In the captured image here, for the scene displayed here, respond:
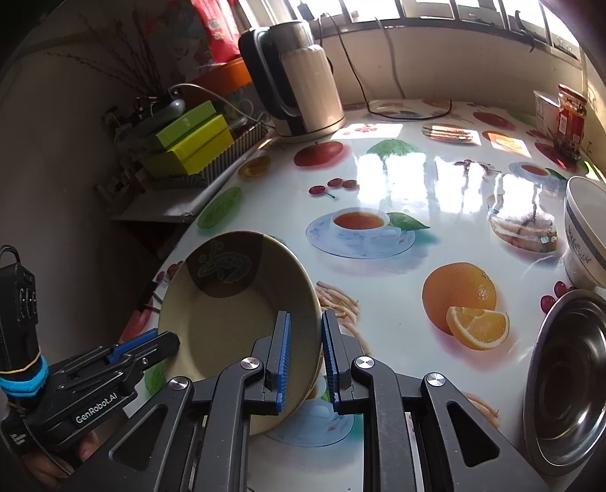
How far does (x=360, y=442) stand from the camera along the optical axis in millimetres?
112

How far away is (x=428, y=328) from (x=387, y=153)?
0.810ft

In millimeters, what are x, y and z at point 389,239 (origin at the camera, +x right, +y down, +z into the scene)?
(79, -16, 202)

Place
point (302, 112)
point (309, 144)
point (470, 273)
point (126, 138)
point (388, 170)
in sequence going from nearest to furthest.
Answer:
1. point (470, 273)
2. point (388, 170)
3. point (302, 112)
4. point (309, 144)
5. point (126, 138)

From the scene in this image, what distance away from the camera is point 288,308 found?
0.445ft

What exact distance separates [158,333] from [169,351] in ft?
0.081

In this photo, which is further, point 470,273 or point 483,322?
point 470,273

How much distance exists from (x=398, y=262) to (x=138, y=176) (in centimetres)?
76.9

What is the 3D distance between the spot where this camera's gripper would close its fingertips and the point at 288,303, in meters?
0.015

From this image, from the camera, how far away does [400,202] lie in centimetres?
22.6

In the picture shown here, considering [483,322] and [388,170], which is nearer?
[483,322]

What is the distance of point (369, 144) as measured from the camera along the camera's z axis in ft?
1.048

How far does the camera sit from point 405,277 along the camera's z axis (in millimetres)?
174

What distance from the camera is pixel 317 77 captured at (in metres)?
0.309

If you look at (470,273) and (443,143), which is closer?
(470,273)

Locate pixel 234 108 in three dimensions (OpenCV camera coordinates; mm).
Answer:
(-172, -376, 484)

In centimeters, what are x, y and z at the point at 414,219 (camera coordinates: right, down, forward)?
(10.8, -3.7, 20.7)

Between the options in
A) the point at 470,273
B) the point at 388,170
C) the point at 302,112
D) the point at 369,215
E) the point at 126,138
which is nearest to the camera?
the point at 470,273

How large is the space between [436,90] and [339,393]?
65.0 cm

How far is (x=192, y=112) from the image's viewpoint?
0.392 meters

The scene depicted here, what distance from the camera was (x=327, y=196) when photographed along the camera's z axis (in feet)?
0.884

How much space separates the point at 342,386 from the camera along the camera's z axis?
71mm

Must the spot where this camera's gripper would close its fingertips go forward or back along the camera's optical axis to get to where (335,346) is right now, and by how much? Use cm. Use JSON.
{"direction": "back", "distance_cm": 3.9}

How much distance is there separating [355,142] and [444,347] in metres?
0.320

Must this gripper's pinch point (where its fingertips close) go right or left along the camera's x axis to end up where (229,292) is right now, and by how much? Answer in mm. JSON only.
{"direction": "left", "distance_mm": 55}

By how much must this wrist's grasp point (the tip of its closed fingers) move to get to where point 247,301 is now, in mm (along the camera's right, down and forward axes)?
(-39, -6, 26)

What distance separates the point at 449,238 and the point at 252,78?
32.9 cm
